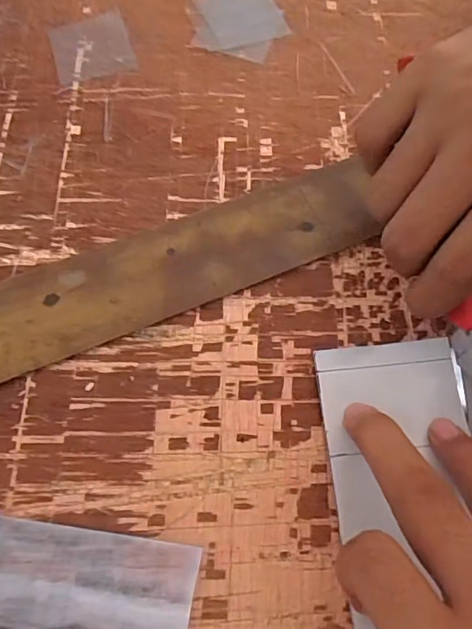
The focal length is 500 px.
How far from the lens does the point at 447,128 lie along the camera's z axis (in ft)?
0.583

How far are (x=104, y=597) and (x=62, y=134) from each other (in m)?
0.228

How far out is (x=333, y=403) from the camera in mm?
213

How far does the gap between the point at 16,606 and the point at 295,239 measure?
190 mm

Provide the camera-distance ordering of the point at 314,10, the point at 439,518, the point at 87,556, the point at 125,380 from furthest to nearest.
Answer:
1. the point at 314,10
2. the point at 125,380
3. the point at 87,556
4. the point at 439,518

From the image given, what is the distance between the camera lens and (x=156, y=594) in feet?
0.633

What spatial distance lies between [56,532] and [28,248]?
0.133m

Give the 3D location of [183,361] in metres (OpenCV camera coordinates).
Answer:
(-0.023, 0.021, 0.228)

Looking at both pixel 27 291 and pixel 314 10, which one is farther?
pixel 314 10

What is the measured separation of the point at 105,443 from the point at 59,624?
6.5 centimetres

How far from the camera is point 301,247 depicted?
0.243 m

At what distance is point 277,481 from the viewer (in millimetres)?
207

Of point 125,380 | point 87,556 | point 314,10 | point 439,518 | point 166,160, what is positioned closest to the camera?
point 439,518

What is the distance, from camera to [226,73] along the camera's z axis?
290 millimetres

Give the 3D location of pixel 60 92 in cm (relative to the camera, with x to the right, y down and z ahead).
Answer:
(-10.1, -12.8, 29.1)

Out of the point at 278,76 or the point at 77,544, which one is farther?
the point at 278,76

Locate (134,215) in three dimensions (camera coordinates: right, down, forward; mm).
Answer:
(-51, -51, 257)

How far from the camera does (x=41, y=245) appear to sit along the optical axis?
0.253 meters

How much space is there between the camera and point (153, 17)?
1.010 feet

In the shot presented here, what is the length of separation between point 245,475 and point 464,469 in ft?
0.283

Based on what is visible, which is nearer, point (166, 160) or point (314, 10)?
point (166, 160)

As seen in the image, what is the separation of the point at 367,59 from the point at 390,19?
39mm

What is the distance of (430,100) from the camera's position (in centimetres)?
18.1
